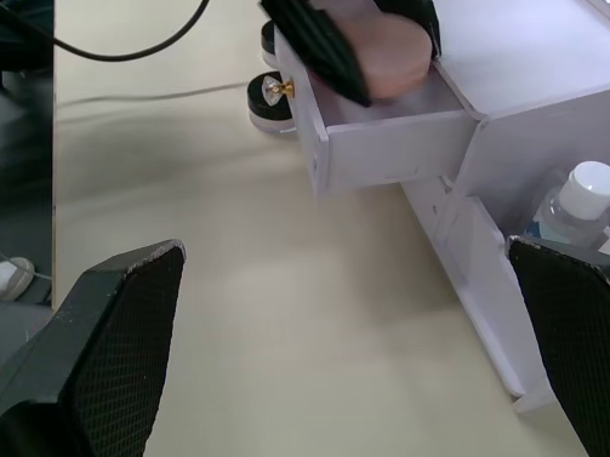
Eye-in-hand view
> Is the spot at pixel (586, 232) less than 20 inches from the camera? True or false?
True
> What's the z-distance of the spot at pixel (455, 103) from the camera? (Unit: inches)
10.5
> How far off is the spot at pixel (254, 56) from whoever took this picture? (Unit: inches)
18.3
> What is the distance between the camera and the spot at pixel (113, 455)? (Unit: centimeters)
6.7
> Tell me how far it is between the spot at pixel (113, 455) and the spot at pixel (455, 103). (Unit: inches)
9.9
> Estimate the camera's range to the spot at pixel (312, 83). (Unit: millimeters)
281
